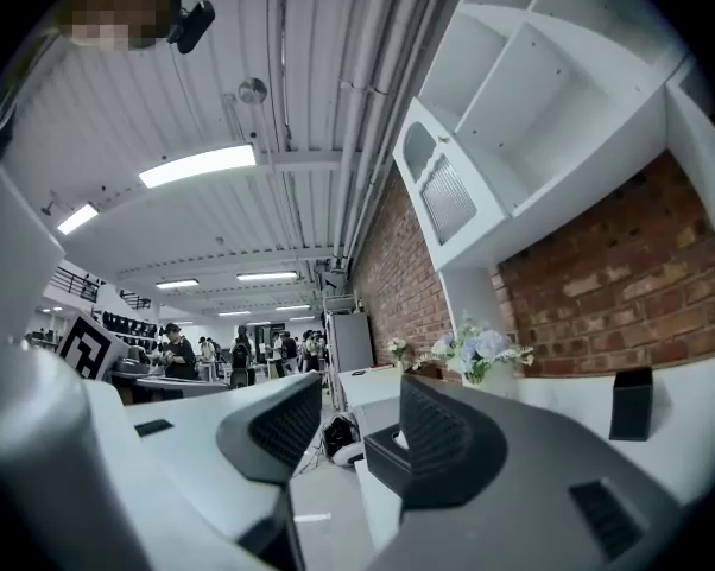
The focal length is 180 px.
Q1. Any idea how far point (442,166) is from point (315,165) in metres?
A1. 1.4 m

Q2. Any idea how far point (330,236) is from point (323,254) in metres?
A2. 0.4 m

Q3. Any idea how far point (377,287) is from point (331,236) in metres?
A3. 1.4 m

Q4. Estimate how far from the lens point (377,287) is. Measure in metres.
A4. 2.2 m

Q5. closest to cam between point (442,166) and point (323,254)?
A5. point (442,166)

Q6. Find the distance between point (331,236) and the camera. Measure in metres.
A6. 3.0 m

